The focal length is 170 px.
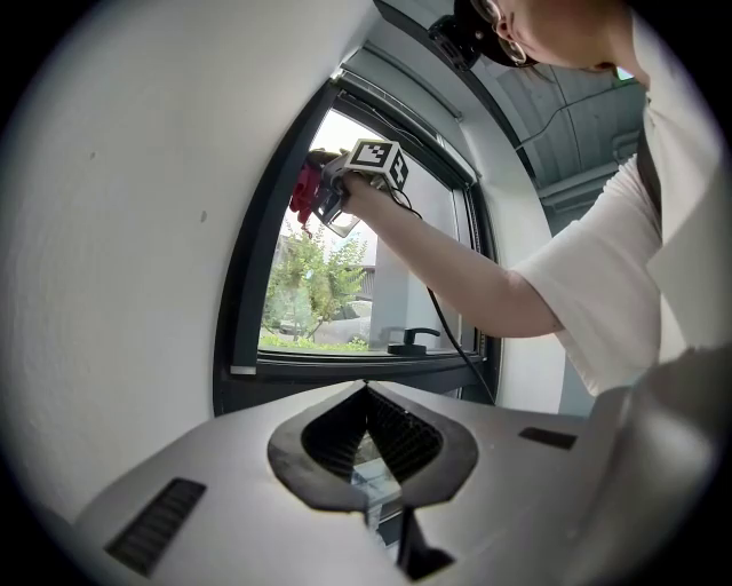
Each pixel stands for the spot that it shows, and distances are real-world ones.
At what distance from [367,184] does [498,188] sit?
2.484ft

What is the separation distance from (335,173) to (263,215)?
0.12 meters

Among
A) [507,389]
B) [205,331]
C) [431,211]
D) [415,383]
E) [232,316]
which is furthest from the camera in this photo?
[431,211]

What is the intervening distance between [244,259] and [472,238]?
29.49 inches

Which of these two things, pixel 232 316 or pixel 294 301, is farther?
pixel 294 301

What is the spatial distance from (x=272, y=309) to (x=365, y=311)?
21.2 cm

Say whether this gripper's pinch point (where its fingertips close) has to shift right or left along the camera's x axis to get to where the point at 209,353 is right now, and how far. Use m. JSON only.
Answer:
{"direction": "left", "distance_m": 0.160}

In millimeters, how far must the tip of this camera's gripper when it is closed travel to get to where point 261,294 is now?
177

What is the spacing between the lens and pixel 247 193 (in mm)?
160

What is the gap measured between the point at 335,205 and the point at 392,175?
9.9 cm

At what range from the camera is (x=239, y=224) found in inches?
6.40

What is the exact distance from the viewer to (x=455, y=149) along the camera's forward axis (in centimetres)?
53.9

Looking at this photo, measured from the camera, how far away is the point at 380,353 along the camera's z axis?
0.36 m

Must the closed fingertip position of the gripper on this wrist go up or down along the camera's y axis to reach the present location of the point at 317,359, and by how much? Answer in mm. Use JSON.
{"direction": "down", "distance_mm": 47}

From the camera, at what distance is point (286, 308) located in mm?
311

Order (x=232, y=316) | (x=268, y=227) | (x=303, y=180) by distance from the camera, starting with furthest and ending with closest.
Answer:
(x=303, y=180) → (x=268, y=227) → (x=232, y=316)

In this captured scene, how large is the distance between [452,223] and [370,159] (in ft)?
2.21

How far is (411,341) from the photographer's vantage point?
0.40 m

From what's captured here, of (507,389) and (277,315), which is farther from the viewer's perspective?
(507,389)

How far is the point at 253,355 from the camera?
187mm

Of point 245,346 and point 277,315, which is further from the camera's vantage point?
point 277,315

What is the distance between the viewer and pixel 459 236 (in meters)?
0.67

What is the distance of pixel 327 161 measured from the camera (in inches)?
9.76

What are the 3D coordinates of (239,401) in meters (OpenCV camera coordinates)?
(-0.167, 0.140, 0.178)

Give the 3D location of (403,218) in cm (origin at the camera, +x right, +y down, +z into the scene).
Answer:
(5.2, -10.6, 22.0)

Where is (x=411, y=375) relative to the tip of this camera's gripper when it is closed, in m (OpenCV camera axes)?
(0.089, 0.115, 0.226)

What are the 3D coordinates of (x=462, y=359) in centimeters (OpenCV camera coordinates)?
(28.0, 18.4, 43.9)
